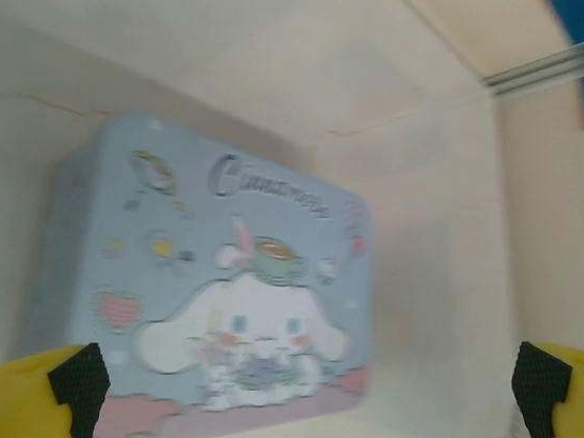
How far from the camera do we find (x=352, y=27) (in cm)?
42.9

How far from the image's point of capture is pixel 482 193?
634 mm

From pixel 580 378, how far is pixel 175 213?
14.6 cm

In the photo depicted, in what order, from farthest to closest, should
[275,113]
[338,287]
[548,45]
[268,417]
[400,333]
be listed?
[548,45], [400,333], [275,113], [338,287], [268,417]

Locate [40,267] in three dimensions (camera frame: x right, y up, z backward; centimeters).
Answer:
(-11.8, -2.3, -19.6)

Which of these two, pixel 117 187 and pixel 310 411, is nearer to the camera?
pixel 117 187

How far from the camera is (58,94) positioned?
0.217 meters

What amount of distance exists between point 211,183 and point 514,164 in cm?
70.4

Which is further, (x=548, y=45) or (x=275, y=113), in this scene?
(x=548, y=45)

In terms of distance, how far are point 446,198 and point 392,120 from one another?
0.143 m

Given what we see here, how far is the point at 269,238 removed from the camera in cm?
20.9

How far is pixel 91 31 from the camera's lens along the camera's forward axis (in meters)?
0.233

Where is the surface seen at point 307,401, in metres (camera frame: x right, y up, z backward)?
(0.008, -0.094, -0.214)

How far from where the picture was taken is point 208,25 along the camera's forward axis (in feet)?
0.963

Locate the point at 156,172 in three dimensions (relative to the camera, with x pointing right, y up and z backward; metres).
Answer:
(-0.055, 0.019, -0.170)

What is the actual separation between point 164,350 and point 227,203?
0.224 ft

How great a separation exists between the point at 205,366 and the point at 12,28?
0.190 meters

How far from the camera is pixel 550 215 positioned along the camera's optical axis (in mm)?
681

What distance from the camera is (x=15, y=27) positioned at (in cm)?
20.6

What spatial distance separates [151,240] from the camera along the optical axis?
0.165 m

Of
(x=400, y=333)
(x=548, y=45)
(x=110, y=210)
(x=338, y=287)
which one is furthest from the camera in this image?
(x=548, y=45)

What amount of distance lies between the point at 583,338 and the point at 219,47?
66.9cm

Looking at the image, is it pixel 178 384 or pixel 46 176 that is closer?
pixel 178 384
